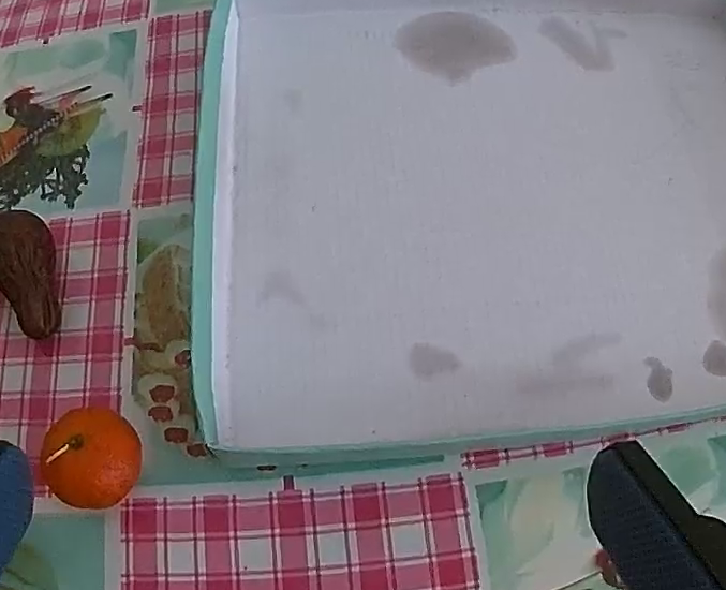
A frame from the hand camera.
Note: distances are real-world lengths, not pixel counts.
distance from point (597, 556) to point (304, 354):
131 millimeters
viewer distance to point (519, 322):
248 millimeters
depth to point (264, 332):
245 millimeters
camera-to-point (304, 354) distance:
242 millimeters
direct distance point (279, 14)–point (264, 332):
173 millimeters
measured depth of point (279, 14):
315 millimeters
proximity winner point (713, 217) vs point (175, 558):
Point (175, 558)
